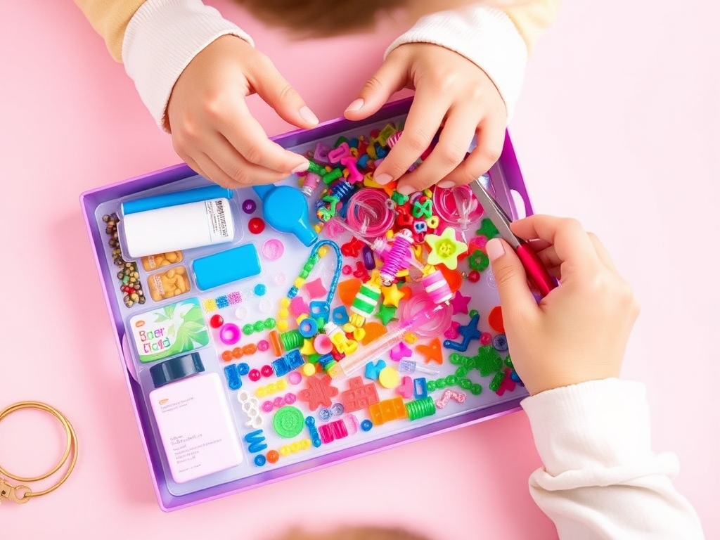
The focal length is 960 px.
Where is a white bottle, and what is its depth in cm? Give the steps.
Position in the image: (193, 419)
Endpoints: (174, 358), (210, 474)
Apparent span = sqrt((210 - 174)^2 + (474 - 358)^2) = 121 px
True span: about 9.8 cm
Depth = focal length * true span / apparent span = 960 * 9.8 / 121 = 77.8 cm
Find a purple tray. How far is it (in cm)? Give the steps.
Position in the image: (313, 462)
Endpoints: (126, 380), (530, 207)
Apparent span = sqrt((530 - 126)^2 + (380 - 207)^2) = 439 px
True span: about 36.1 cm
Depth = focal length * true span / apparent span = 960 * 36.1 / 439 = 78.9 cm
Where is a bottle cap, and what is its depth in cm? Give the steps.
Position in the image: (176, 368)
Endpoints: (152, 377), (202, 361)
Apparent span = sqrt((202 - 152)^2 + (377 - 361)^2) = 52 px
True span: about 4.2 cm
Depth = focal length * true span / apparent span = 960 * 4.2 / 52 = 77.5 cm
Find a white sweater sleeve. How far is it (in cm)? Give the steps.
Position in the image: (477, 45)
Endpoints: (421, 17), (523, 67)
Apparent span = sqrt((523 - 421)^2 + (67 - 17)^2) = 114 px
True span: about 9.0 cm
Depth = focal length * true span / apparent span = 960 * 9.0 / 114 = 75.8 cm
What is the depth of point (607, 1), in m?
0.86
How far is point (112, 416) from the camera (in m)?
0.82
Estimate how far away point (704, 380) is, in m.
0.82
